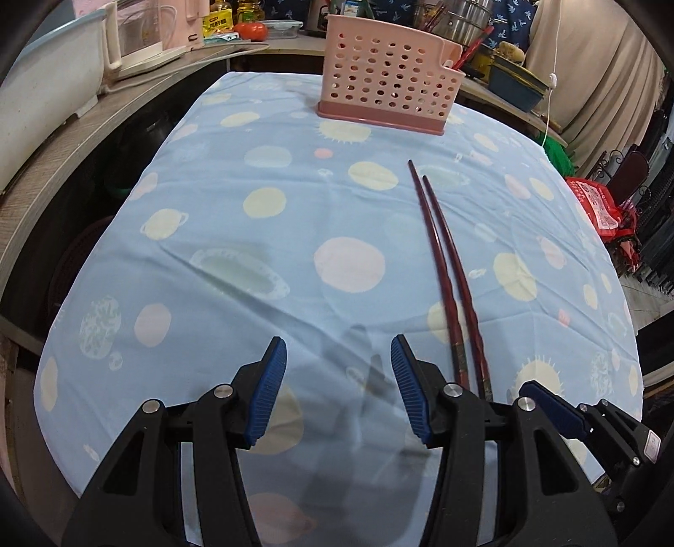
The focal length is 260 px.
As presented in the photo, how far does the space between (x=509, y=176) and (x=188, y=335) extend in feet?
1.331

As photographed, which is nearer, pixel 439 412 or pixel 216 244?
pixel 439 412

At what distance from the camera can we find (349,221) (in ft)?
0.648

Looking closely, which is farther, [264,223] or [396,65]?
[396,65]

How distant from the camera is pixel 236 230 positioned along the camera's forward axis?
0.590 feet

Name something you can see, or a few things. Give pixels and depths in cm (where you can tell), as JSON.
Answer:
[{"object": "counter", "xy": [63, 139]}, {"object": "red bag", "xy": [597, 206]}, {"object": "chopsticks", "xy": [442, 261], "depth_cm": 18.7}, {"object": "basket", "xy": [388, 97], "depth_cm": 27.0}]

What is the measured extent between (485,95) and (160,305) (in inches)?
33.15

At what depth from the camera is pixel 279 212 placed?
19.3 centimetres

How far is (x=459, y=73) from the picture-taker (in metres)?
0.231

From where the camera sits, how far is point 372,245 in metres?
0.188

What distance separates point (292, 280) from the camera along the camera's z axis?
0.164 m

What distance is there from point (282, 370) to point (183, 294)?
0.088m

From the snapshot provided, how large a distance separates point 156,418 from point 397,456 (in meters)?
0.120

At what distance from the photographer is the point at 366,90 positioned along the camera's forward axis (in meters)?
0.267

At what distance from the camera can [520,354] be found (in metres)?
0.153

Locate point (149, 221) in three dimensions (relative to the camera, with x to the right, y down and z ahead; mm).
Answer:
(-160, -44, 175)

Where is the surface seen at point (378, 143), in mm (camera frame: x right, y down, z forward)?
(47, -149, 269)

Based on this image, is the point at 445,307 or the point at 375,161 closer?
the point at 445,307
